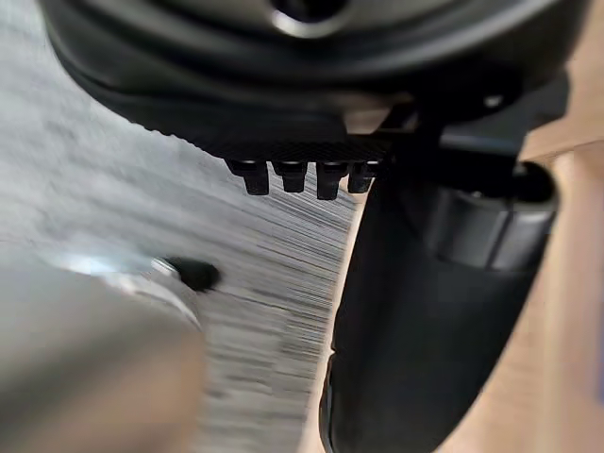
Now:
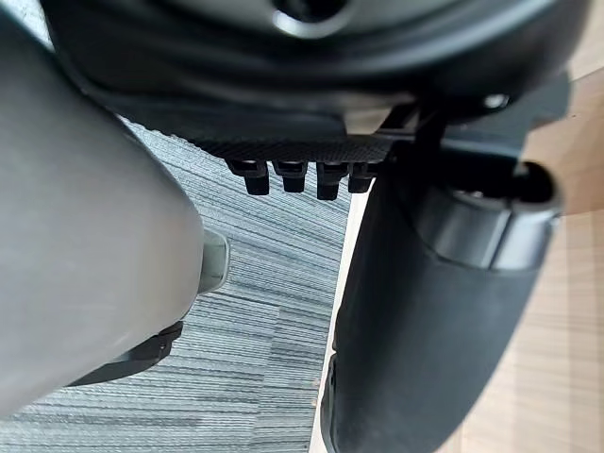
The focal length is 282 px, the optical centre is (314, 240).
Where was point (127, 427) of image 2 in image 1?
hidden
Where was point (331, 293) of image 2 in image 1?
[332, 301]
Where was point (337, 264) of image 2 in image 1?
[339, 277]
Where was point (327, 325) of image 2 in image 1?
[327, 326]
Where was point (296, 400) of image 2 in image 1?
[297, 385]
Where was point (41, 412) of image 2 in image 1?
hidden
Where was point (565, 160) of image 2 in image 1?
hidden
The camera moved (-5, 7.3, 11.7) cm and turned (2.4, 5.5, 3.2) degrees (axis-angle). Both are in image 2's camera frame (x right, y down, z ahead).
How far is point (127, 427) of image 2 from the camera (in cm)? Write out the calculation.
Same point in image 1: hidden, so can't triangulate
Depth ≈ 39.6 cm
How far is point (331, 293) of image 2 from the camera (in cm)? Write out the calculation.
Same point in image 1: (332, 301)
Lens distortion: small
With the camera's turn undone = (332, 301) rotated by (-2.4, -5.5, -3.2) degrees = (309, 313)
Shift in x = 309 − 331 = -22 px
Pixels from centre = 309 − 314 = -5 px
Depth = (focal length × move right − pixels from centre × move ahead) ÷ shift = (282 × (-5) − (-5) × 11.7) ÷ (-22) = (-1410 − (-58.5)) ÷ (-22) = -1351.5 ÷ (-22) = 61.4 cm
